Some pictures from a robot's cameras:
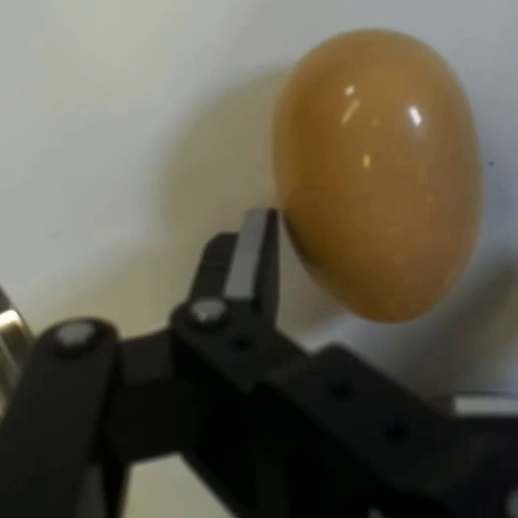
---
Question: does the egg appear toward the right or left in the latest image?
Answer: right

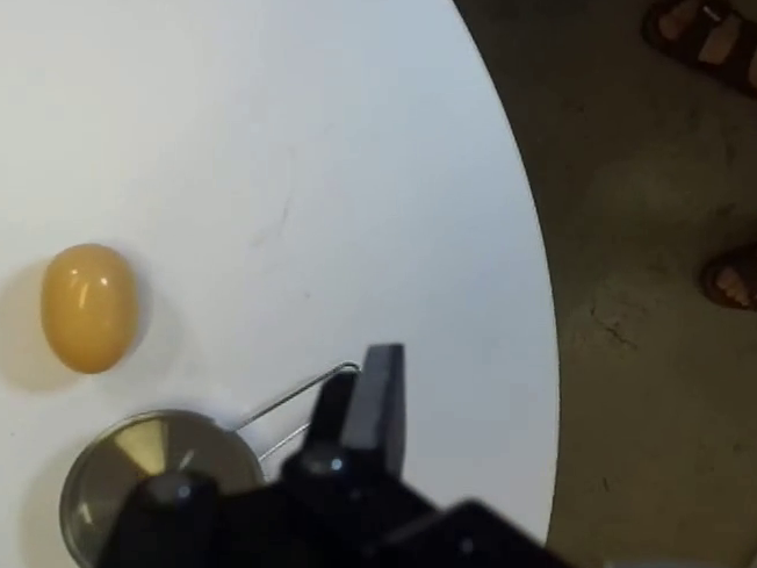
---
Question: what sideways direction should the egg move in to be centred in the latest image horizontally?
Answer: right

